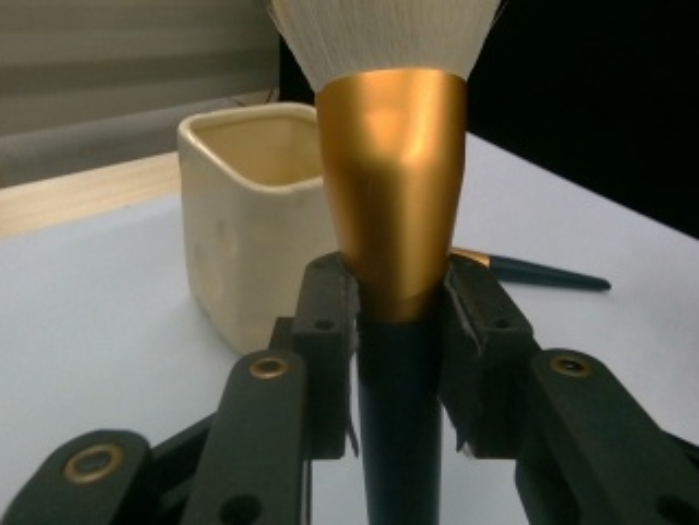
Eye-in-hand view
> Which sits in front relative to the camera, the gold ferrule near (394, 187) or the surface at (540, 200)?
the gold ferrule near (394, 187)
> Please tell me the depth of the cup near (250, 219) as seen from the camera. Round it.
0.20 m
> Looking at this photo, is the surface at (44, 313) or the surface at (346, 103) farther from where the picture was taken?
the surface at (44, 313)
> Taking depth into account, what's the distance between the gold ferrule near (394, 187) and the cup near (250, 219)? Round it.
0.13 m
